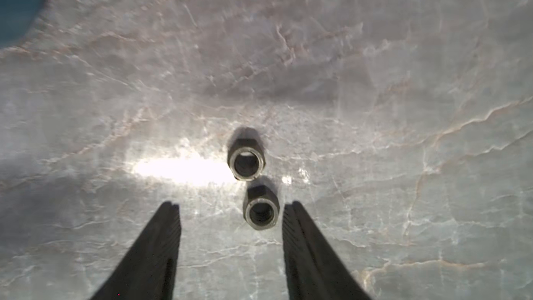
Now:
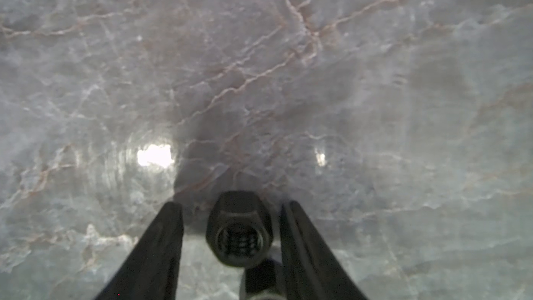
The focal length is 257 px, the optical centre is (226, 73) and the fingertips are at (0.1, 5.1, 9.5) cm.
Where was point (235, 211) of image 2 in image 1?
[244, 146]
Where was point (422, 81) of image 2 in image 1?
[347, 78]
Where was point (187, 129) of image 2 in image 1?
[218, 99]
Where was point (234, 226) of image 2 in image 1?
[243, 153]
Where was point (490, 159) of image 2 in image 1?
[386, 124]
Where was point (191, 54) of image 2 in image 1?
[224, 57]
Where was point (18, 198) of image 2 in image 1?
[109, 140]
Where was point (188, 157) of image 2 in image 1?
[218, 117]
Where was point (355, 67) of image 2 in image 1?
[313, 68]
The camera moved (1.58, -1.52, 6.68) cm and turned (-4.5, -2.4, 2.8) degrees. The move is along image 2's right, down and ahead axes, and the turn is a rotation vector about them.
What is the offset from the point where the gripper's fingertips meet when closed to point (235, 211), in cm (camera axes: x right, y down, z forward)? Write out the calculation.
In image 1: (244, 146)
Lens distortion: small
Without the rotation = (244, 146) rotated by (4.5, 2.4, -2.8) degrees = (257, 124)
Disparity in y = 124 - 211 = -87 px
Pixels from centre = 124 - 73 = 51 px
Depth = (focal length · move down - pixels from centre · move ahead) / disparity = (257 · (-1.52) - 51 · 6.68) / (-87) = (-390.64 - 340.68) / (-87) = -731.32 / (-87) = 8.4 cm
Right of the camera ≈ 0.3 cm
Down from the camera ≈ 4.2 cm
Offset = (right, down, depth) - fingertips = (0.3, 4.2, 8.4) - (0.1, 5.1, 9.5) = (0.2, -0.9, -1.1) cm
Would closing now pinch that exact spot? maybe
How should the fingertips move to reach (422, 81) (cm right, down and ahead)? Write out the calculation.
In image 1: (347, 78)
Lens distortion: small
Without the rotation = (347, 78) rotated by (4.5, 2.4, -2.8) degrees = (360, 51)
Disparity in x = 360 - 422 = -62 px
Pixels from centre = 360 - 226 = 134 px
Depth = (focal length · move right - pixels from centre · move ahead) / disparity = (257 · 1.58 - 134 · 6.68) / (-62) = (406.06 - 895.12) / (-62) = -489.06 / (-62) = 7.9 cm
Right of the camera = (x - centre x) · depth / focal length = (422 - 226) · 7.9 / 257 = 6.0 cm
Down from the camera = (y - centre y) · depth / focal length = (81 - 73) · 7.9 / 257 = 0.2 cm
Offset = (right, down, depth) - fingertips = (6.0, 0.2, 7.9) - (0.1, 5.1, 9.5) = (5.9, -4.9, -1.6) cm
Would closing now pinch that exact spot? no
